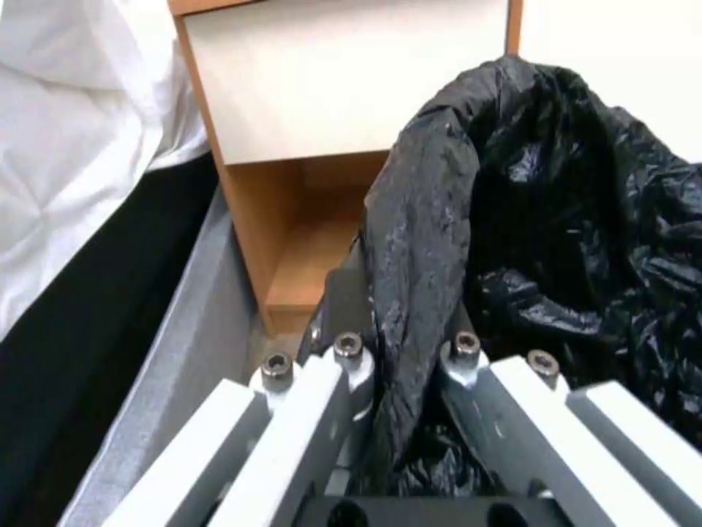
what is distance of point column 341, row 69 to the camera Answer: Approximately 40.4 cm.
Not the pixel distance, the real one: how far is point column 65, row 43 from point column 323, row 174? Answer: It comes to 60.6 cm.
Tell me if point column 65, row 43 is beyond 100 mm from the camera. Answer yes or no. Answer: Yes.
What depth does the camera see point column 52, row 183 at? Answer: It's 28.8 cm away.
